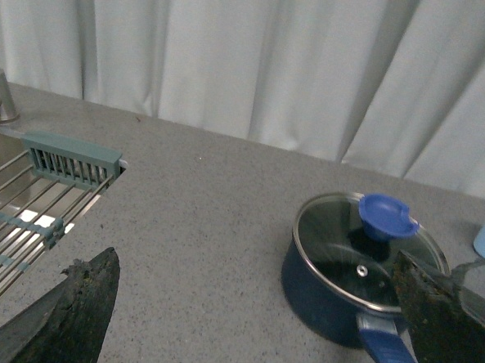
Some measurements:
required vertical TCP shift to the pot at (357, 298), wrist frame (inches; positive means down):
6
left or right from the jaws to the pot:
right
depth of the pot (inches):
12
